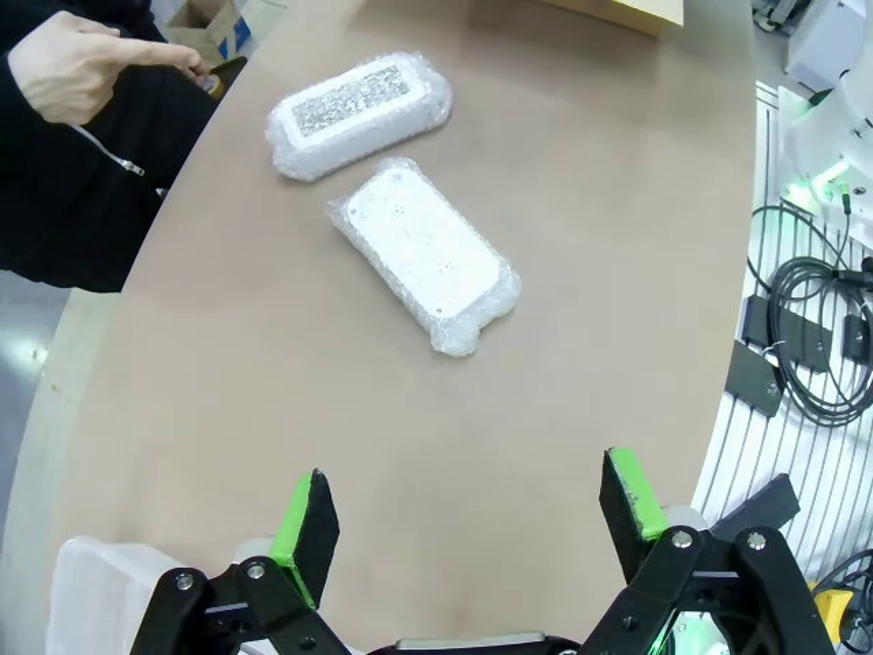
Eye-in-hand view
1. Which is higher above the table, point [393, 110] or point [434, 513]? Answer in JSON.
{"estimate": "point [393, 110]"}
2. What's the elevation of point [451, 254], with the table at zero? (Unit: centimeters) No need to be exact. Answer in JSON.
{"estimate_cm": 5}
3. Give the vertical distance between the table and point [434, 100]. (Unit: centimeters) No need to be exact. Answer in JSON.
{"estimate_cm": 4}
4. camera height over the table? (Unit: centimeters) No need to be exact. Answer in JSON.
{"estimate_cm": 42}
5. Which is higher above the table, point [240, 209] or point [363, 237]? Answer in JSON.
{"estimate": "point [363, 237]"}
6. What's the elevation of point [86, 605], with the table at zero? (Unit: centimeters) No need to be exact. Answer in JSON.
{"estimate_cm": 7}
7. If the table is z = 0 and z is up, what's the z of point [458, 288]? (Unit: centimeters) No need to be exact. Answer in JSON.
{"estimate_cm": 5}
